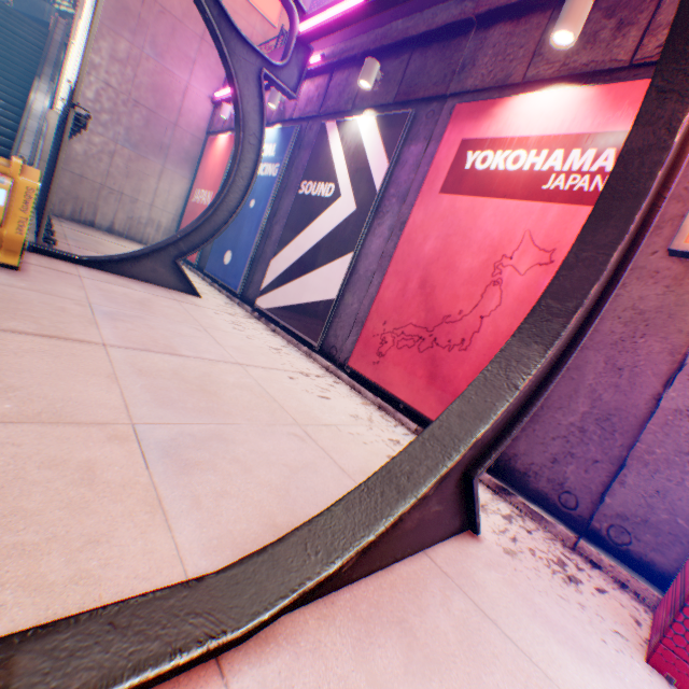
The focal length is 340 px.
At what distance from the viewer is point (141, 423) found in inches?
98.7

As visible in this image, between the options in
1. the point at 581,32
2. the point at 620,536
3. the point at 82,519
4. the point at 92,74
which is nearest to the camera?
the point at 82,519

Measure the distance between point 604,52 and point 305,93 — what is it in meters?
6.67

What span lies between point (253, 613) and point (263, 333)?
5.85 meters

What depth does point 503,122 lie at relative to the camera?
455 centimetres

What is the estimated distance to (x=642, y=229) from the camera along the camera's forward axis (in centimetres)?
266

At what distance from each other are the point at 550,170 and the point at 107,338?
210 inches

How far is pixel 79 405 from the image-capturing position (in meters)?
2.42

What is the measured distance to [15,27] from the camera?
12.1 meters

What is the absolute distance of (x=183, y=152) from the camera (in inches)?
512

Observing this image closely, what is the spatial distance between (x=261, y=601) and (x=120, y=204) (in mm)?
14773

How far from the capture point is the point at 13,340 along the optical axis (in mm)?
2898

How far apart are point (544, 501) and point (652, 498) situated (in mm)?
902

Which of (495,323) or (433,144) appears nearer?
(495,323)

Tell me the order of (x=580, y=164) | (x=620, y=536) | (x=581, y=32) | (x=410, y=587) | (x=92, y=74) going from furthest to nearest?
(x=92, y=74)
(x=581, y=32)
(x=580, y=164)
(x=620, y=536)
(x=410, y=587)

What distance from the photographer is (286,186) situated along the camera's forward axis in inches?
332

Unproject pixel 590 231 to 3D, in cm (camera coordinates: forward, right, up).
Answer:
(249, 178, 81)

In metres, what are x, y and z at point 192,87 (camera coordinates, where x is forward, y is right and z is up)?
(12.45, -5.50, 9.28)

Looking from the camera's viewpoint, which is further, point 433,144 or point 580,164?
point 433,144

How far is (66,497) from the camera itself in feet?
5.57

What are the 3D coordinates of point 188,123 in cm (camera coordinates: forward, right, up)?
(1277, -577, 820)

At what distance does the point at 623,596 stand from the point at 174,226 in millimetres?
15737

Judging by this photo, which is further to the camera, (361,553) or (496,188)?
(496,188)
